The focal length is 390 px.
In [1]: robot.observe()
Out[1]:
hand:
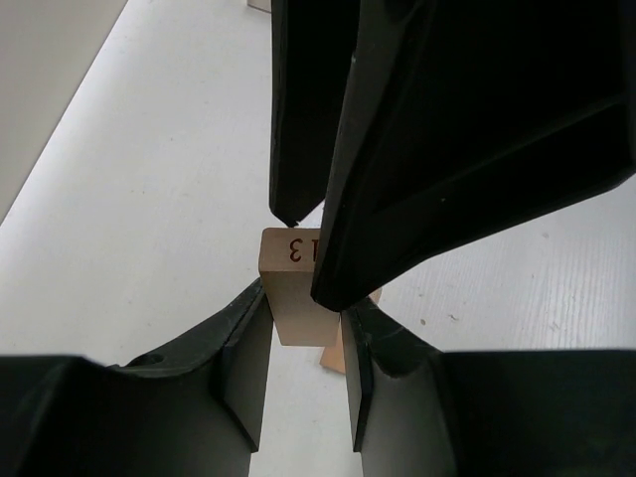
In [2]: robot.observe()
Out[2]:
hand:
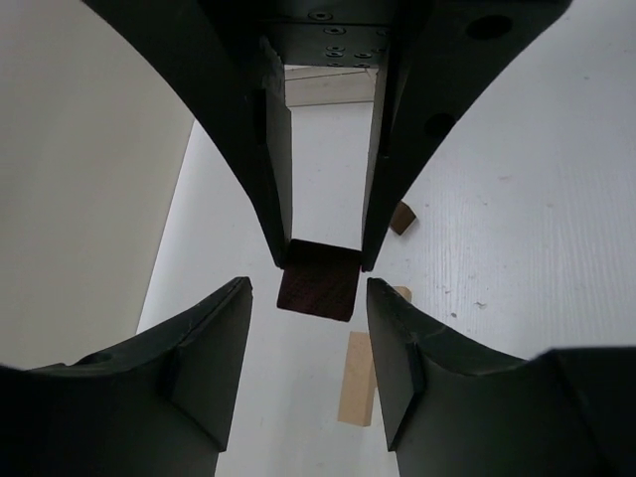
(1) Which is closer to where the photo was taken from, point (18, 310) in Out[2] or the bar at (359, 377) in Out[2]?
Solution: bar at (359, 377) in Out[2]
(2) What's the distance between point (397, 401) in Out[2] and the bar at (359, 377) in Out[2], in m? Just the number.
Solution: 0.247
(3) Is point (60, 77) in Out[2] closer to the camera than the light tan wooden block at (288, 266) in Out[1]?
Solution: No.
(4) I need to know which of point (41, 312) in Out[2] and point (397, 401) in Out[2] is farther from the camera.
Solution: point (41, 312) in Out[2]
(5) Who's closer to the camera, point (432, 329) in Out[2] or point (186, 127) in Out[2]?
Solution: point (432, 329) in Out[2]
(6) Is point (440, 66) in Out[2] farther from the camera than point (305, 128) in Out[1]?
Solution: No.
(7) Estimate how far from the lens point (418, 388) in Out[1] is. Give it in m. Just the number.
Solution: 0.032
